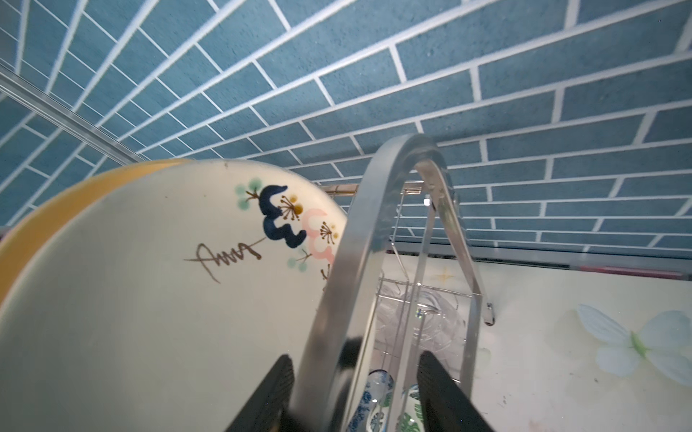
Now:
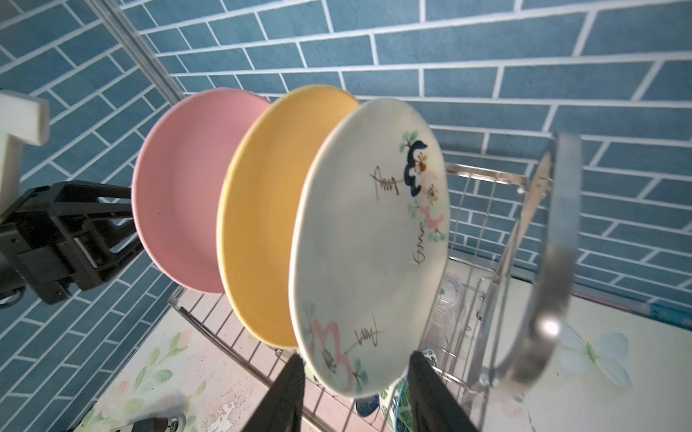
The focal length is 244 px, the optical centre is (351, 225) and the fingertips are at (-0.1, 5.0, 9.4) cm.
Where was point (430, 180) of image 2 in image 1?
[318, 219]
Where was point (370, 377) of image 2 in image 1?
out of view
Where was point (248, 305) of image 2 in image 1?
out of view
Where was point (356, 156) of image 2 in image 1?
[132, 252]
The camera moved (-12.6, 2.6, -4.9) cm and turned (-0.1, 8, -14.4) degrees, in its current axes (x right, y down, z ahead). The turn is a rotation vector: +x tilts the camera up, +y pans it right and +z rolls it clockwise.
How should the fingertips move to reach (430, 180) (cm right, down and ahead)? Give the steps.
Same point in image 1: (318, 219)
Lens distortion: small
With the camera's turn undone = (318, 219) rotated by (0.1, -8, 14.4) degrees = (285, 206)
Parallax in x = 285 − 430 = -145 px
Pixels from centre = 285 − 351 = -66 px
Depth = (focal length × move right − pixels from centre × move ahead) ÷ parallax = (244 × (-12.6) − (-66) × (-4.9)) ÷ (-145) = (-3074.4 − 323.4) ÷ (-145) = -3397.8 ÷ (-145) = 23.4 cm
Right of the camera ≈ 7.6 cm
Down from the camera ≈ -4.1 cm
From the fingertips = (right, down, depth) − fingertips = (7.6, -4.1, 23.4) − (-0.1, 5.0, 9.4) = (7.7, -9.1, 14.0) cm
Between the fingers? no
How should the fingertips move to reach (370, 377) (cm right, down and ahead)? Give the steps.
Same point in image 1: out of view, so can't triangulate
Estimated depth ≈ 17.7 cm
Right of the camera ≈ 1.3 cm
Down from the camera ≈ 10.3 cm
From the fingertips = (right, down, depth) − fingertips = (1.3, 10.3, 17.7) − (-0.1, 5.0, 9.4) = (1.4, 5.3, 8.3) cm
Between the fingers? no
